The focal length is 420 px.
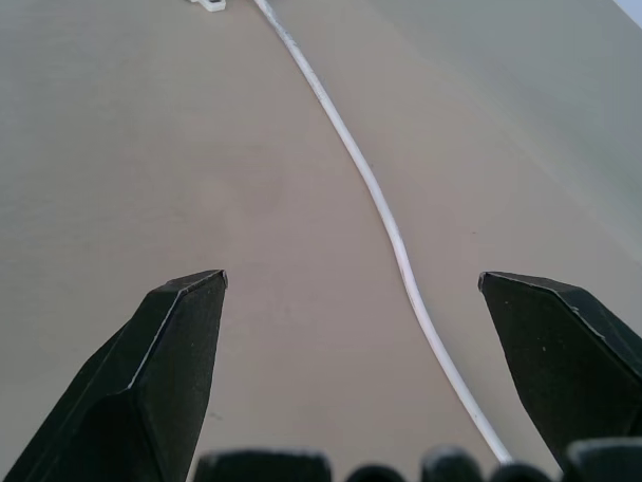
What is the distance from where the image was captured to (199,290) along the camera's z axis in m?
0.084

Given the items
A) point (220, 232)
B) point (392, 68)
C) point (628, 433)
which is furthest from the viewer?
point (392, 68)

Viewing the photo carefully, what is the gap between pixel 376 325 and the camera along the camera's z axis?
0.739 feet

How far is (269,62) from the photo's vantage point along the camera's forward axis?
284mm

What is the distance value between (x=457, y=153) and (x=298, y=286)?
0.541 ft

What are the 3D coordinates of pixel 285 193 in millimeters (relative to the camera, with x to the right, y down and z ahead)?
(-21, -27, 244)

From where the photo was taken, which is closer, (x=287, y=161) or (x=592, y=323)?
(x=592, y=323)

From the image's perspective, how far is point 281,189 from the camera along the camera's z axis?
0.244m

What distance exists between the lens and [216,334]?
0.316 ft

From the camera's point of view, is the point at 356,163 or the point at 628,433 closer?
the point at 628,433

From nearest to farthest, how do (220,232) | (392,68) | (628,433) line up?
(628,433) < (220,232) < (392,68)

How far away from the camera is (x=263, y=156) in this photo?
25.0 cm

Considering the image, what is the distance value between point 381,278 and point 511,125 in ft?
0.652

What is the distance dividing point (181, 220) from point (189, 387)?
150mm

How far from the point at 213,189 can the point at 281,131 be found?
0.063m

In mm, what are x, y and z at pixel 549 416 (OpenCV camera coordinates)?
(42, 33, 76)

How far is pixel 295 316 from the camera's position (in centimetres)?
21.0

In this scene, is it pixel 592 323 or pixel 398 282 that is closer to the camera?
pixel 592 323

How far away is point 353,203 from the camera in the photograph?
259 millimetres

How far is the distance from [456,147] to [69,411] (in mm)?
298

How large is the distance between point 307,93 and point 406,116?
0.072 meters

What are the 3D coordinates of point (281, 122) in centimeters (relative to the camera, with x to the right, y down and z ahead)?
(-2.5, -7.6, 26.7)

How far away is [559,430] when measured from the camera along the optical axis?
0.241 feet
